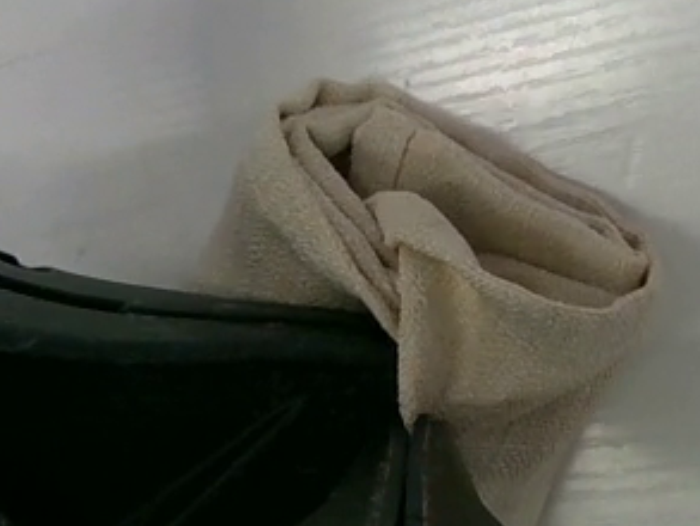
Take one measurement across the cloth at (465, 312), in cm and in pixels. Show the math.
True size ≈ 7.2 cm
Opposite edges: (234, 181), (600, 388)
Size in the image = √((600 − 234)² + (388 − 181)²) = 420 px
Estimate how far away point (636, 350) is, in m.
0.171
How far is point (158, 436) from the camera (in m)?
0.136
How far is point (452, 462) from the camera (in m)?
0.124
